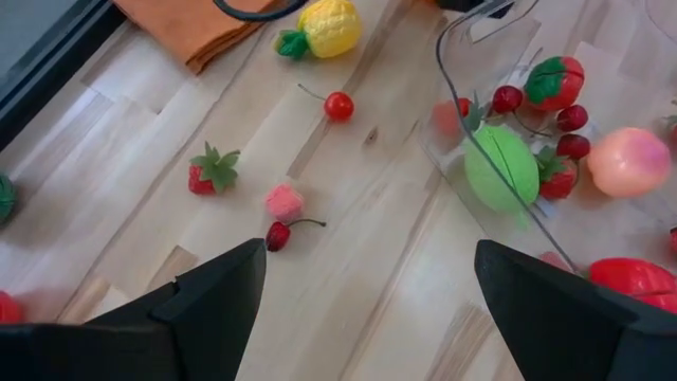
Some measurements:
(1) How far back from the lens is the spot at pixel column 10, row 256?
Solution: Depth: 27.7 cm.
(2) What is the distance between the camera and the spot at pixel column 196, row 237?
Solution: Its depth is about 28.3 cm.
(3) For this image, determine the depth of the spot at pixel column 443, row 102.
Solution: Looks like 31.8 cm.
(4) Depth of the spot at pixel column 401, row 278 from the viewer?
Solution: 27.4 cm.
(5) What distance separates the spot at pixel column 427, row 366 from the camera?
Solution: Somewhere near 25.6 cm.
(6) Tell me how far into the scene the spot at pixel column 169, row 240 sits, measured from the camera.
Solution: I'd say 28.2 cm.
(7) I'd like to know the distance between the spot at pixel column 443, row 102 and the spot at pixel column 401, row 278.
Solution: Roughly 16.6 cm in a straight line.
